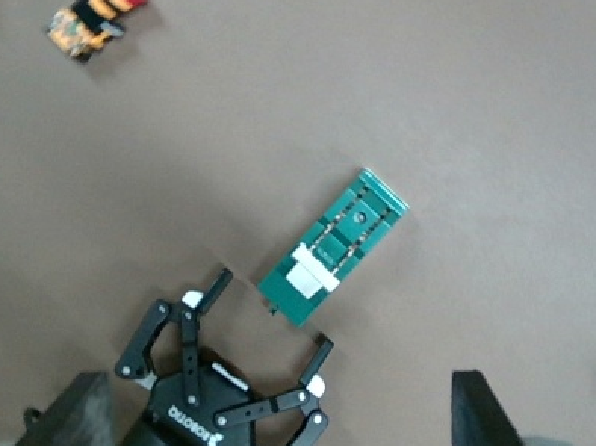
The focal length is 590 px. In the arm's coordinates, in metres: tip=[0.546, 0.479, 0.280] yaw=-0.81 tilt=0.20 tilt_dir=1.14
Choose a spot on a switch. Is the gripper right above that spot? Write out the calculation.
Switch: pixel (333, 244)
Spot straight below the gripper: (329, 285)
Offset right in the image ≈ 0.002 m
Offset up in the image ≈ 0.028 m
Image right, in the arm's axes = (cos(yaw), sin(yaw)) = (cos(-0.81), sin(-0.81)) = (0.689, -0.724)
Image up, in the arm's axes = (-sin(yaw), cos(yaw)) = (0.724, 0.689)
Move = offset right × image right + offset up × image up = 0.002 × (0.689, -0.724) + 0.028 × (0.724, 0.689) = (0.022, 0.018) m
Goal = tip + move = (0.546, 0.479) + (0.022, 0.018) = (0.568, 0.497) m
Length of the move = √(0.022² + 0.018²) = 0.028 m
Lined up (within 0.02 m)? 0.028 ≥ 0.02, so no
